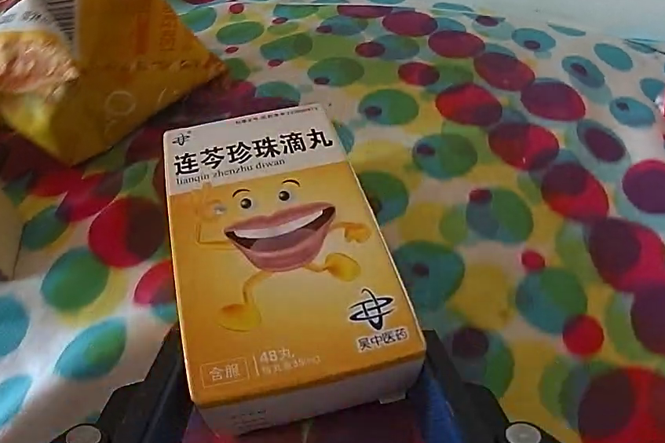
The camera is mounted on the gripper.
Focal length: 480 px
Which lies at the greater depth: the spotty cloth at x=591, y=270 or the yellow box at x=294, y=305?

the spotty cloth

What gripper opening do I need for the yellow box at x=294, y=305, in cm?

5 centimeters

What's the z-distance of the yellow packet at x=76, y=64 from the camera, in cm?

12 centimeters

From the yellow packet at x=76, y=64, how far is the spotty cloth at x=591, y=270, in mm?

171 millimeters

